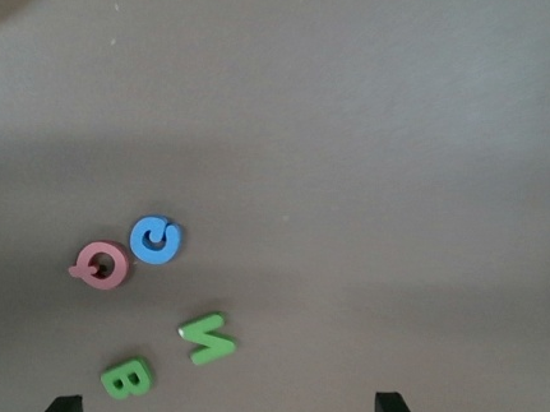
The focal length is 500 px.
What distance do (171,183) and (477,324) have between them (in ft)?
0.76

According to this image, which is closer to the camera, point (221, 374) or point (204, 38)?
point (204, 38)

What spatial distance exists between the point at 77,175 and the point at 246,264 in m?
0.13

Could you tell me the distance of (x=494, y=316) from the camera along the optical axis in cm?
34.4

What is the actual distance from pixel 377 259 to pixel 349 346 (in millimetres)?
65

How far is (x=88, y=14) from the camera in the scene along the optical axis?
0.994 feet

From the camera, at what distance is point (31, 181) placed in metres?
0.32

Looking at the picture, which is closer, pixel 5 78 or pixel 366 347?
pixel 5 78

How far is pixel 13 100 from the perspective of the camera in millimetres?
310

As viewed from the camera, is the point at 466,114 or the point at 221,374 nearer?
the point at 466,114

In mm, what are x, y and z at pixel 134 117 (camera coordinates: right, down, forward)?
(-89, -56, 314)

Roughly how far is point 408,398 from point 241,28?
278 millimetres

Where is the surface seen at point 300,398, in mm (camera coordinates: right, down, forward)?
(18, 139, 350)

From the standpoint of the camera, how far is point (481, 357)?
0.35 m

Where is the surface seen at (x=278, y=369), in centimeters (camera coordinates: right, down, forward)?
(0.3, 11.6, 34.6)

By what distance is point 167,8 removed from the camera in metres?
0.30

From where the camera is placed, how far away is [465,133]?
32.3cm

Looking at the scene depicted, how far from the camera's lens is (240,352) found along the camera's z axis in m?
0.34

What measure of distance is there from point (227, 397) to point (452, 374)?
0.16 meters

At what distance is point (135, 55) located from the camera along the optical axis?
1.010 feet

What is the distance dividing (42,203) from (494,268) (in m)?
0.31
